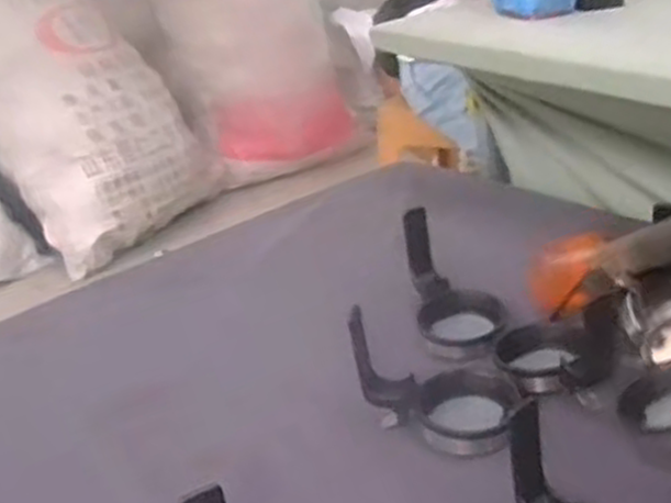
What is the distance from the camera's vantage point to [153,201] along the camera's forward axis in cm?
209.6

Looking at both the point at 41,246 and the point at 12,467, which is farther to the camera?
the point at 41,246

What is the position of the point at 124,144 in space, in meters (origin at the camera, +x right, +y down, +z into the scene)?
(-0.482, -0.253, 2.058)

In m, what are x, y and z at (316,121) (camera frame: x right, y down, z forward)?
(-0.046, -0.357, 2.322)

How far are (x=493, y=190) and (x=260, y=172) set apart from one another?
4.793 feet

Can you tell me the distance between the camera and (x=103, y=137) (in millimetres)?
2042

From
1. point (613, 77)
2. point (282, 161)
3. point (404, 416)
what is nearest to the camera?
point (404, 416)

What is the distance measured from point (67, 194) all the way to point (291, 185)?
0.58 metres

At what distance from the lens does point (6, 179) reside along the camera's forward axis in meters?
2.08

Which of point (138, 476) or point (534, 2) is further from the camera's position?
point (534, 2)

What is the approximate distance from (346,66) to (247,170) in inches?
15.15

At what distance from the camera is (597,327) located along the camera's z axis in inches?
22.01

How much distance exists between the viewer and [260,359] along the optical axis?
66.4cm

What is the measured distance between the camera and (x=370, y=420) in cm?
58.8

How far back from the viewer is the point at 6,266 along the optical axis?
2.02 meters

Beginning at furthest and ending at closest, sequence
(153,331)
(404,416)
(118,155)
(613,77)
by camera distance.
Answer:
(118,155) > (153,331) > (613,77) > (404,416)

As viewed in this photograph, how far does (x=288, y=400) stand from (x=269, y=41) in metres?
1.72

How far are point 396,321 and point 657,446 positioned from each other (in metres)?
0.25

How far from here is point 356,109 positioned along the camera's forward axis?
7.664 ft

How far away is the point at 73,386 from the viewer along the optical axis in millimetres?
690

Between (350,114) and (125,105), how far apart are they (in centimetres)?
60.0

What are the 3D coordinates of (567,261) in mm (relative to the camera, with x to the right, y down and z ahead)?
(191, 9, 678)

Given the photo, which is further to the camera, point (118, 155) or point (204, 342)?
point (118, 155)
